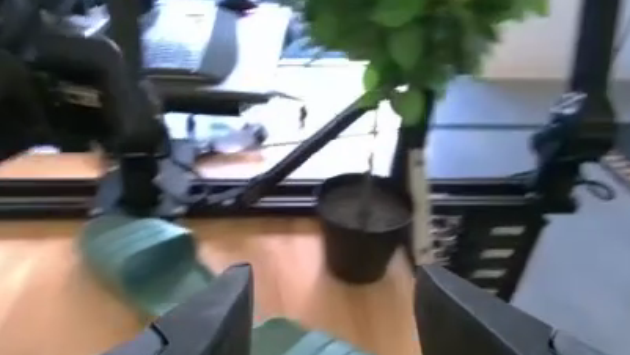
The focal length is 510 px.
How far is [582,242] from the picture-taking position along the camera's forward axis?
210.7 cm

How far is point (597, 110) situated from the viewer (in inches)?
27.16

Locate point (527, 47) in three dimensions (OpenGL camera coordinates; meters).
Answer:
(1.254, 0.765, -3.108)

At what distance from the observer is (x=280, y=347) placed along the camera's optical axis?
1.577 feet

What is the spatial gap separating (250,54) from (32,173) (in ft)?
1.67

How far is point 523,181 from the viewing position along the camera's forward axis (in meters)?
0.82

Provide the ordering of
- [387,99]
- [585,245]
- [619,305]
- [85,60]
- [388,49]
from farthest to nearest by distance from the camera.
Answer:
[585,245] → [619,305] → [387,99] → [388,49] → [85,60]

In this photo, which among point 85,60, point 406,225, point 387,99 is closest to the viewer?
point 85,60

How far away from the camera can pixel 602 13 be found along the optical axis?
63.3cm

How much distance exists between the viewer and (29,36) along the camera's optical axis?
267 mm

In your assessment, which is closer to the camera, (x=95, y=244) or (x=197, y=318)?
(x=197, y=318)

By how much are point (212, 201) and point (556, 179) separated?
504mm

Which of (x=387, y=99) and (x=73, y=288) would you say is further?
(x=73, y=288)

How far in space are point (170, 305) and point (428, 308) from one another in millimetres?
480

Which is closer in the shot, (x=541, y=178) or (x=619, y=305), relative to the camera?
(x=541, y=178)

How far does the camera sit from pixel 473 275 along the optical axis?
816 millimetres

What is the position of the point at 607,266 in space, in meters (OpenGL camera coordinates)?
(1.123, -0.344, -1.987)

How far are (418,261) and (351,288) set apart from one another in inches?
4.03

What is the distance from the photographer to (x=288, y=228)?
706 millimetres

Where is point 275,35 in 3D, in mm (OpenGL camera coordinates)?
(-93, 327, -1190)

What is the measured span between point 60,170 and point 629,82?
11.954 ft

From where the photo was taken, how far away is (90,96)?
0.856 ft

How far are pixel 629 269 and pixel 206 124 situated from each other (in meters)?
1.81
